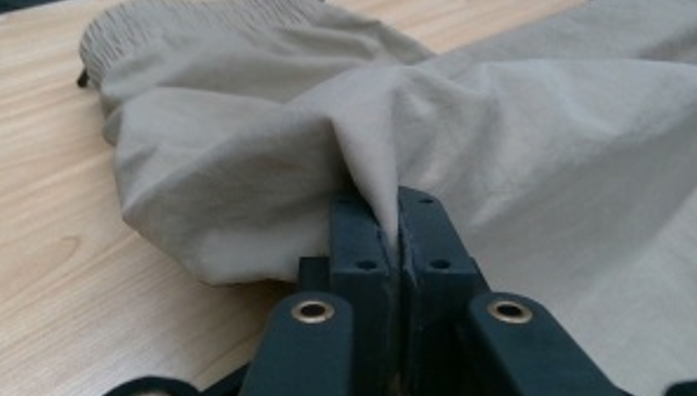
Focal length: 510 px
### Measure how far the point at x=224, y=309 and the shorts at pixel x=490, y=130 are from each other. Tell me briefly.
157 mm

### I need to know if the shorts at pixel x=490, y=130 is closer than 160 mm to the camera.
yes

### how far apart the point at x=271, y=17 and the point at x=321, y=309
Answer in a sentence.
The distance is about 281 mm.

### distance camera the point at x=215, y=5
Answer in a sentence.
The camera is 328 mm from the point at x=215, y=5.

